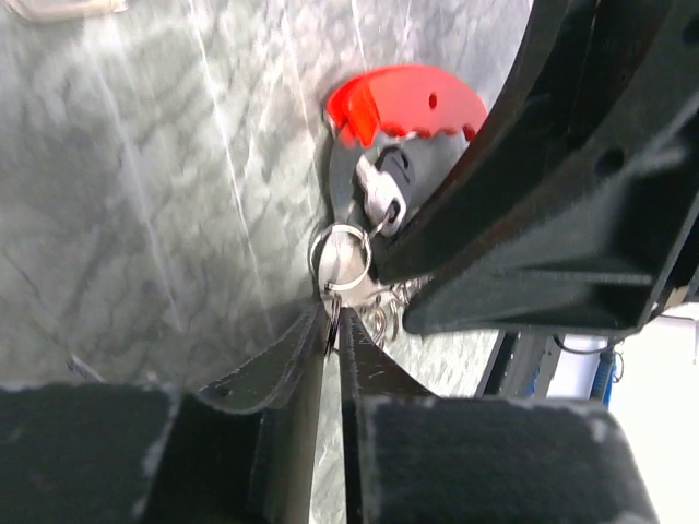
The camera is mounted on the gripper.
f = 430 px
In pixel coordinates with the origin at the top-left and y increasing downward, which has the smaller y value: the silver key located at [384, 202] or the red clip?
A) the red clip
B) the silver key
A) the red clip
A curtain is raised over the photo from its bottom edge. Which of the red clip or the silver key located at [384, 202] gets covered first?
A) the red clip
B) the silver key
B) the silver key
